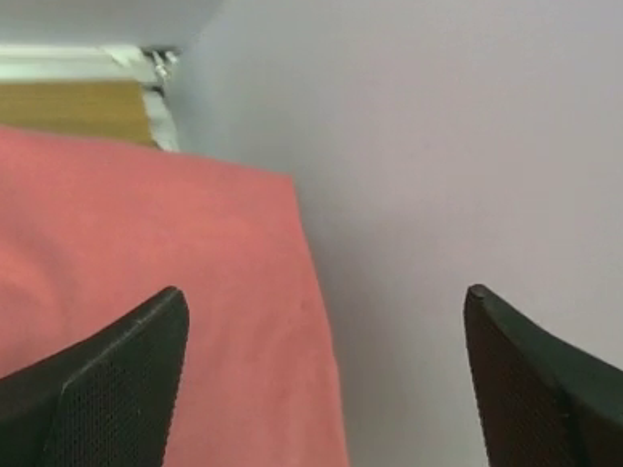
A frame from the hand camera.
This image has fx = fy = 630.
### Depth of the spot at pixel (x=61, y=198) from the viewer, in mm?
266 millimetres or so.

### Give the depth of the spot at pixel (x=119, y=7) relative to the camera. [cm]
Somewhere near 41.8 centimetres.

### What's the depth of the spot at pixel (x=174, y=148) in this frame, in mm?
Depth: 499 millimetres.

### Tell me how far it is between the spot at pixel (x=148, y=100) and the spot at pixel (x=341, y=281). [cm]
It's about 22.5 centimetres.

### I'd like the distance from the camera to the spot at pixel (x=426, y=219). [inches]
Maybe 12.7 inches.

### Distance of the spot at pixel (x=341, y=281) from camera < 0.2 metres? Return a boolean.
false

